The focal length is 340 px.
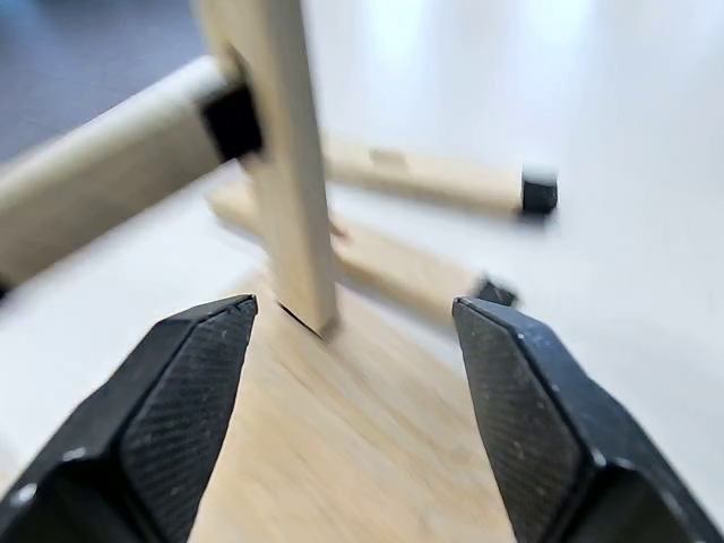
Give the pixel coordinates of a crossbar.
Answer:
[102, 188]

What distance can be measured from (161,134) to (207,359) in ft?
0.221

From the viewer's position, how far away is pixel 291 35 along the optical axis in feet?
0.306

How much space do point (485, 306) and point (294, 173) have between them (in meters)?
0.078

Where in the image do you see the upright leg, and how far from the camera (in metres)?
(287, 157), 0.115 metres

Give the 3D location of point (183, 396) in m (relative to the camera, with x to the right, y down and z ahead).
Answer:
(-0.032, 0.020, 0.063)

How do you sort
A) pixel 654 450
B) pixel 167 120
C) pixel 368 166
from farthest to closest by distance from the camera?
pixel 368 166 → pixel 167 120 → pixel 654 450

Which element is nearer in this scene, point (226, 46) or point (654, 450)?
point (654, 450)

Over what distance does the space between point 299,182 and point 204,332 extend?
7.0 centimetres

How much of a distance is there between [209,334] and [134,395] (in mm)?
21

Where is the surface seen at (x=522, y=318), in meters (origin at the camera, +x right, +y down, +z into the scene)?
(0.035, 0.006, 0.074)

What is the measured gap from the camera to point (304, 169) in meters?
0.121

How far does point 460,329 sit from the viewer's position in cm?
9.6

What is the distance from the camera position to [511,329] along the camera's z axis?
0.069 metres

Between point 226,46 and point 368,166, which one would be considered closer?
point 226,46

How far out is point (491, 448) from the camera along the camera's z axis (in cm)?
7.6

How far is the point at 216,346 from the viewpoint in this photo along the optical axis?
77 mm

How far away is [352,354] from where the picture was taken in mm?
176

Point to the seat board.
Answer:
[350,454]

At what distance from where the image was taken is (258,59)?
0.097 meters
